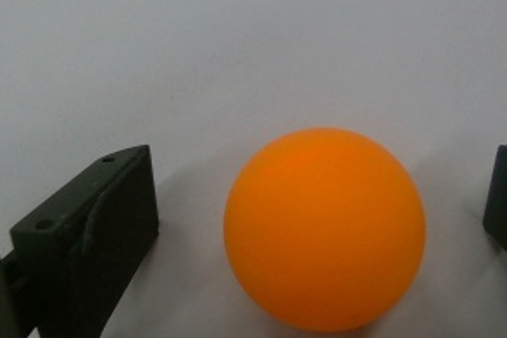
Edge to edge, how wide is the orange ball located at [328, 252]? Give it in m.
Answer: ~0.04 m
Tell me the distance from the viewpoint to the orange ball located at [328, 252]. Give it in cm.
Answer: ~7 cm
